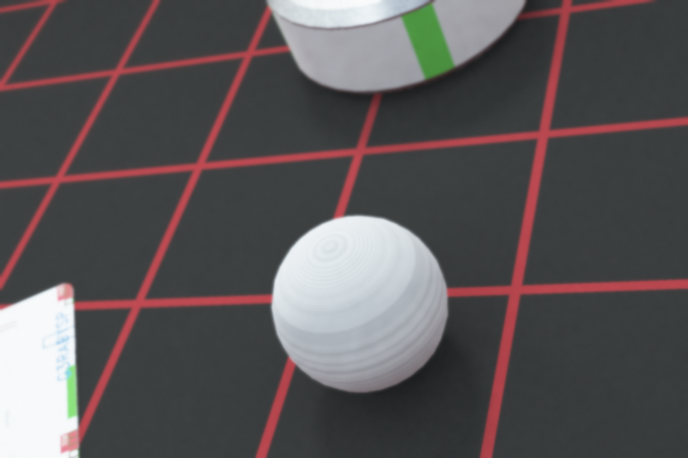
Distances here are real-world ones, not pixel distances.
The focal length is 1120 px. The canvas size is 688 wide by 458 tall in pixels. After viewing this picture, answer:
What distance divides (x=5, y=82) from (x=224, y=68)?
10.7 centimetres

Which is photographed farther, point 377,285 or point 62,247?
point 62,247

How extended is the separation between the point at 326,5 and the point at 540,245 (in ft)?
0.348

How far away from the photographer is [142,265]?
34.8 centimetres

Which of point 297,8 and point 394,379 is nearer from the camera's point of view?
point 394,379

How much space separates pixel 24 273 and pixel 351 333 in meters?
0.154

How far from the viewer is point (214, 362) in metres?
0.309

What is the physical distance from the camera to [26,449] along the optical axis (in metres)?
0.310

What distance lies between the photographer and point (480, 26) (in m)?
0.350

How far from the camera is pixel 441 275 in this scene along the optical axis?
270mm

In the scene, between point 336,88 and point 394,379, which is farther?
point 336,88

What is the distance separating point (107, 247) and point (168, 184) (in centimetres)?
2.9

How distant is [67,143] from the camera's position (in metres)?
0.411

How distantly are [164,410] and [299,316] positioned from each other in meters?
0.065

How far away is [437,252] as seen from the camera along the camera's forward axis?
30.8cm

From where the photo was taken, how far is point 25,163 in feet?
1.350

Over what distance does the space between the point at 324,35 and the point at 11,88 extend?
165 millimetres

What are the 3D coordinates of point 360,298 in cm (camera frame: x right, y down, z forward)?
(0.4, 1.6, 25.3)

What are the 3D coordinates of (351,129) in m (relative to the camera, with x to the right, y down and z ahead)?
(0.002, -0.032, 0.358)

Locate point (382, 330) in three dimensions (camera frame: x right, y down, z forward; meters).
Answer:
(0.009, 0.023, 0.254)

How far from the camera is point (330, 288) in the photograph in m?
0.255
